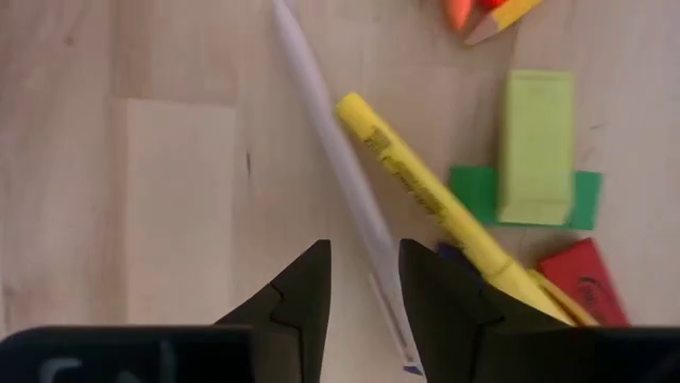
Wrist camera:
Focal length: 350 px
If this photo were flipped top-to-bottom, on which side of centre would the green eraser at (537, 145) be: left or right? Right.
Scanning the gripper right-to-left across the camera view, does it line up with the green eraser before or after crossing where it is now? Before.
